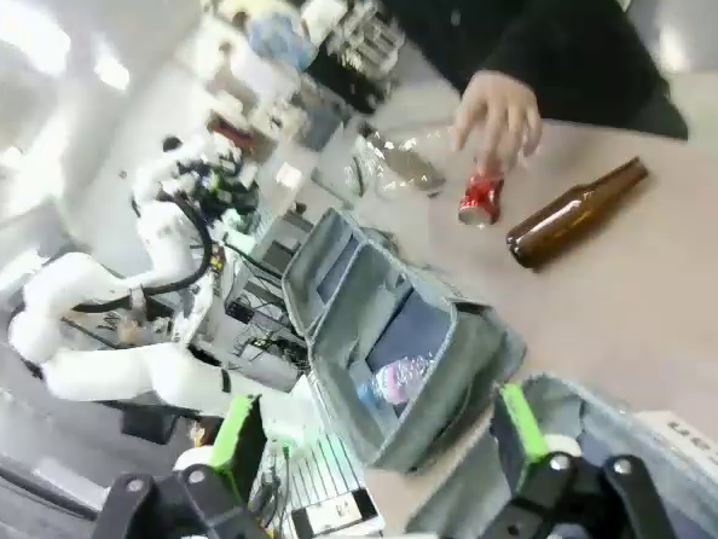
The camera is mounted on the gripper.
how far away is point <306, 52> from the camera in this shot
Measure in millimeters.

4219 mm.

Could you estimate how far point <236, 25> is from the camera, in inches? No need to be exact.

170 in.

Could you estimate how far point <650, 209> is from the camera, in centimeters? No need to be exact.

40 cm.

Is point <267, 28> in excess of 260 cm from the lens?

Yep.

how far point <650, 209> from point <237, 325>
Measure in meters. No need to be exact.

2.51 m.

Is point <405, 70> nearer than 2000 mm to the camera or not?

Nope.

